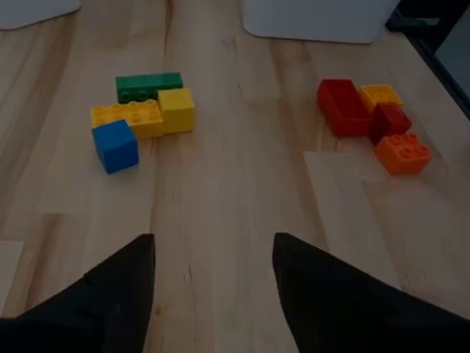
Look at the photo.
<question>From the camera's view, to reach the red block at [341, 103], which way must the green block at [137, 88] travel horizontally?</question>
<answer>Right</answer>
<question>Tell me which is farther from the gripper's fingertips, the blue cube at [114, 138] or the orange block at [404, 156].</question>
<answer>The orange block</answer>
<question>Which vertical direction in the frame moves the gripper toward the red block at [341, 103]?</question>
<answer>Up</answer>
